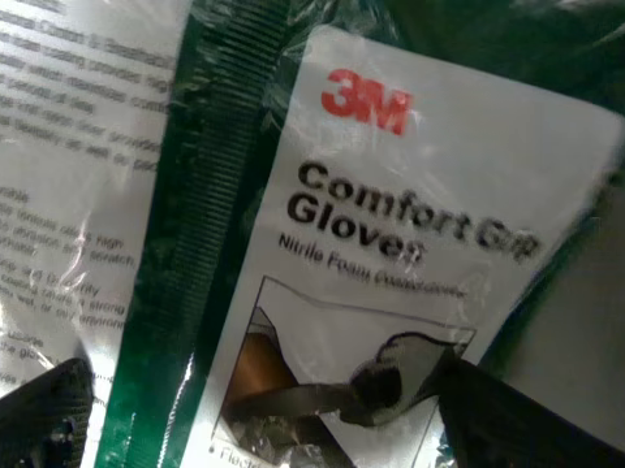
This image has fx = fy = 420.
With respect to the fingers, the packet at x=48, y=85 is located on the left.
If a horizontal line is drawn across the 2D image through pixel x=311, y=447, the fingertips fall above it.
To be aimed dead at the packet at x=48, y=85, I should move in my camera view up.
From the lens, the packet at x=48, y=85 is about 3 inches away.
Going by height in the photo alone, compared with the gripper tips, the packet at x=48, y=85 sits higher.
